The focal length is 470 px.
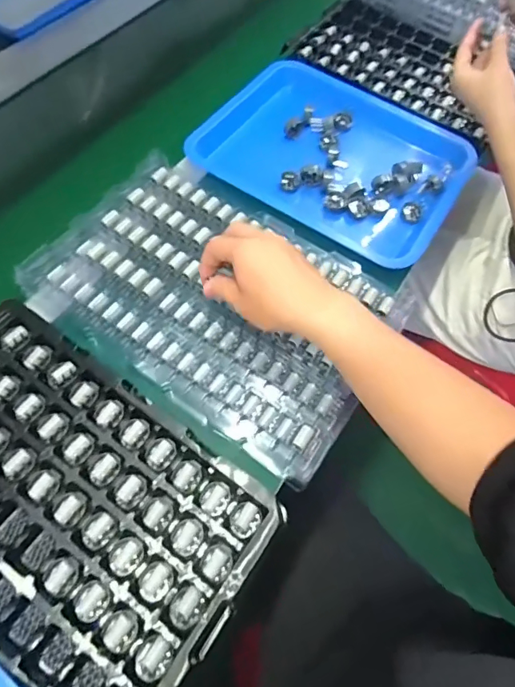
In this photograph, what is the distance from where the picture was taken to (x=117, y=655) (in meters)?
0.376

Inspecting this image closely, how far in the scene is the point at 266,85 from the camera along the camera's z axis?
2.175ft

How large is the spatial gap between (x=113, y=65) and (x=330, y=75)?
1074 millimetres

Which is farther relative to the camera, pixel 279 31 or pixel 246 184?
pixel 279 31

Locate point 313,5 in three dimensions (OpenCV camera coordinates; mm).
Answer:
(224, -1367, 1774)

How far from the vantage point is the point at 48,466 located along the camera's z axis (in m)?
0.433

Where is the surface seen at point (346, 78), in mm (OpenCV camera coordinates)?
(135, -402, 673)

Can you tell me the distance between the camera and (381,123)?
644mm

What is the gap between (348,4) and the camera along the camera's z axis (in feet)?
2.595

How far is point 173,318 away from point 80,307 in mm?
99

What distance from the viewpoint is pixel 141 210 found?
552 mm

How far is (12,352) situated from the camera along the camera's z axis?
47.4 cm

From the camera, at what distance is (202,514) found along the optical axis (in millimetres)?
419

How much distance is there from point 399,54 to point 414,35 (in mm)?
69

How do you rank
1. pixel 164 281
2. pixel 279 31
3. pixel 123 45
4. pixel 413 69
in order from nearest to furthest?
pixel 164 281, pixel 413 69, pixel 123 45, pixel 279 31

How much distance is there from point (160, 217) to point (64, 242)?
109 mm

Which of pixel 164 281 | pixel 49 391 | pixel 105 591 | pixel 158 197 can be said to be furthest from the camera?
pixel 158 197

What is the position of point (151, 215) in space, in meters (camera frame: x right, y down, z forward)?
(-0.125, -0.153, 0.550)

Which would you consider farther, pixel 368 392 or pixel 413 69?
pixel 413 69

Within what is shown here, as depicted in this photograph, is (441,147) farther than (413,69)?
No

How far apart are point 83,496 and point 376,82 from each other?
0.674 meters

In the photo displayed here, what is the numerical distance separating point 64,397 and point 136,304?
0.378ft

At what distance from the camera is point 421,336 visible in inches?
33.41
